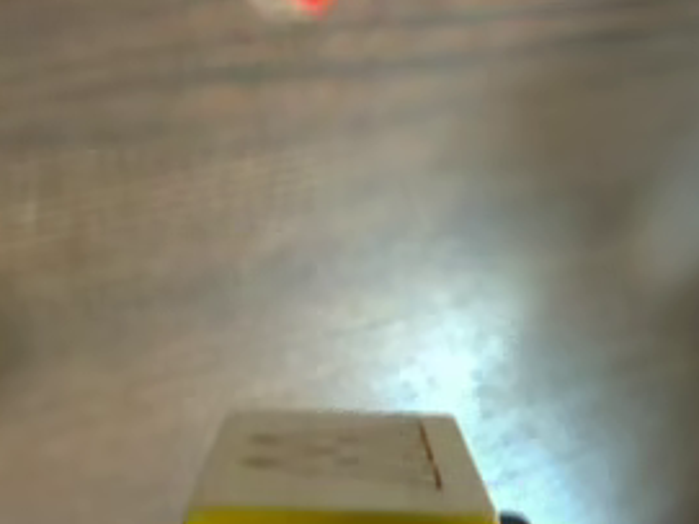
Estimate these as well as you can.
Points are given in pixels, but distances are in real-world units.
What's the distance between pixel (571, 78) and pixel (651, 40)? 0.031 m.
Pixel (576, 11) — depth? 0.247 m.
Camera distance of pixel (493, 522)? 0.078 m.
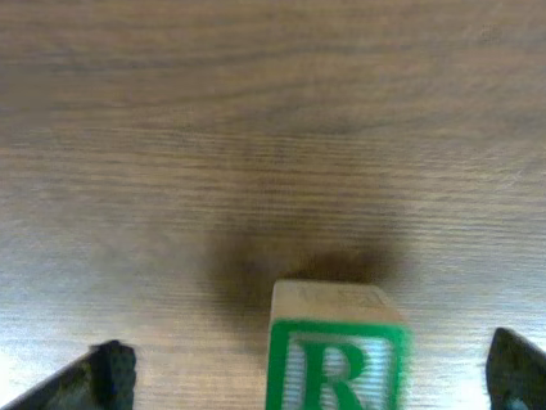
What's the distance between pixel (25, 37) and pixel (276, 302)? 0.099 m.
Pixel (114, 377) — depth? 0.087 m.
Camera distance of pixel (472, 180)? 0.115 m.
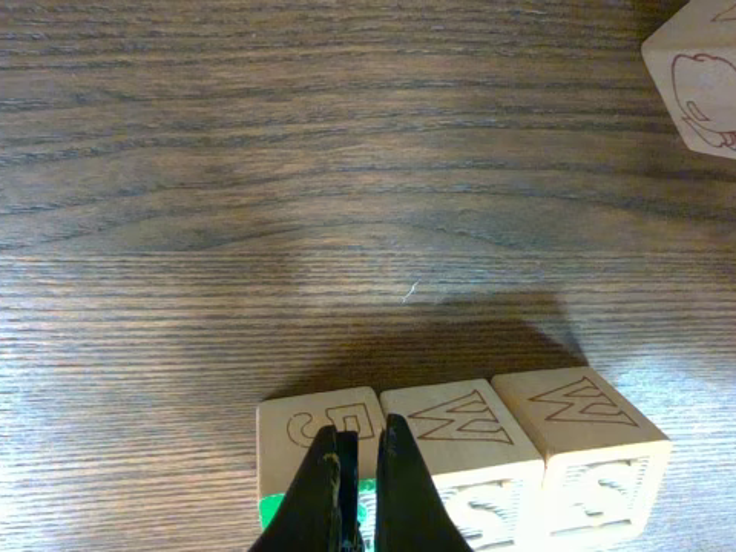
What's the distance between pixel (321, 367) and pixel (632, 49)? 0.101 m.
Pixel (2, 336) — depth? 0.105 m.
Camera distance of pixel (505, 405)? 0.127 m.
